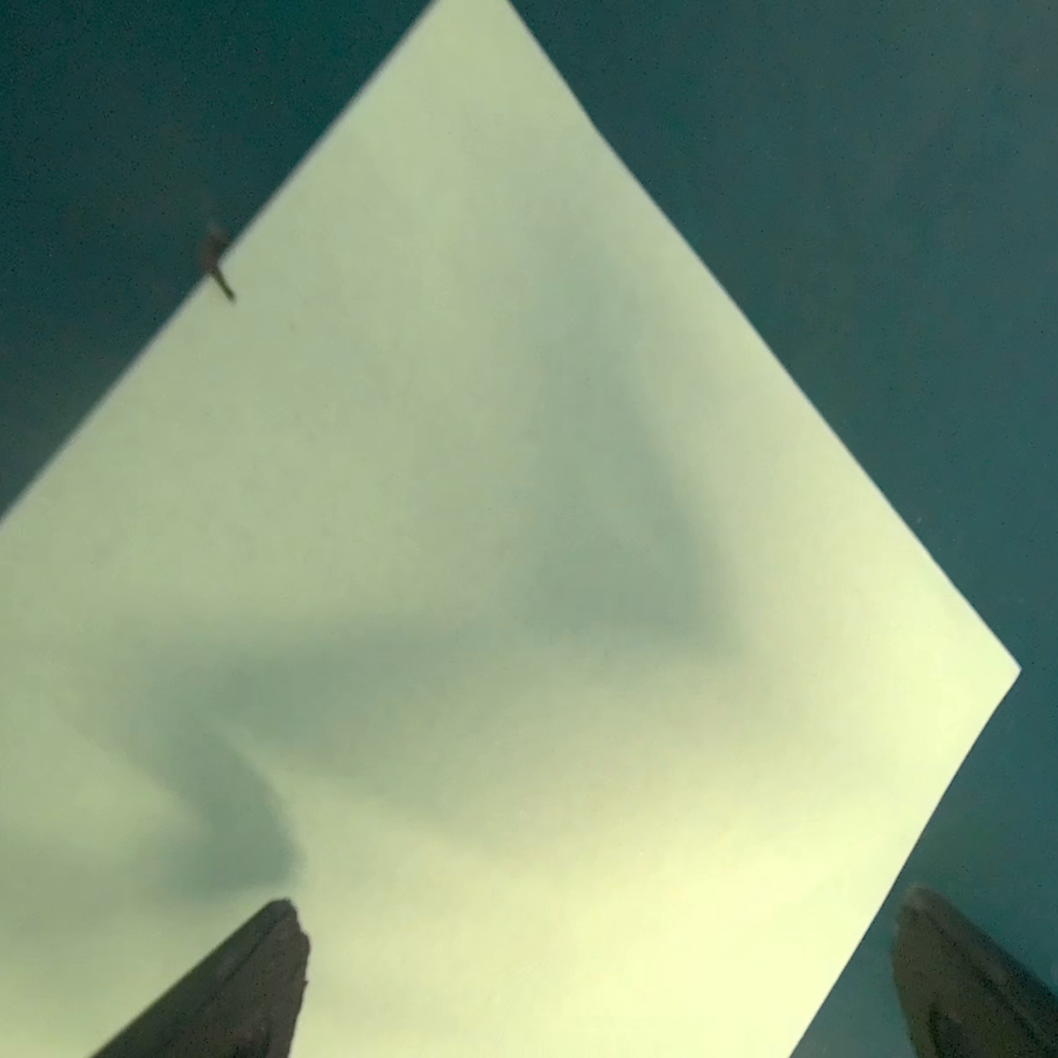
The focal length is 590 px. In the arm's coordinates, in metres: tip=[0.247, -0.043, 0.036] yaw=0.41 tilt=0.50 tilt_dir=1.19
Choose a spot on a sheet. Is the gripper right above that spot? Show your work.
Sheet: pixel (490, 548)
Where the gripper would land: (538, 812)
Error right in the picture: about -0.009 m
Error up in the picture: about 0.051 m
Picture right, in the arm's axes = (cos(yaw), sin(yaw)) = (cos(0.41), sin(0.41)) = (0.917, 0.399)
Picture up, in the arm's axes = (-sin(yaw), cos(yaw)) = (-0.399, 0.917)
Move = error right * picture right + error up * picture up = -0.009 * (0.917, 0.399) + 0.051 * (-0.399, 0.917) = (-0.029, 0.043) m
New position = tip + move = (0.247, -0.043) + (-0.029, 0.043) = (0.218, 0.000) m
Length of the move = sqrt((-0.029)^2 + 0.043^2) = 0.052 m
Lined up (within 0.02 m)? 0.052 >= 0.02, so no
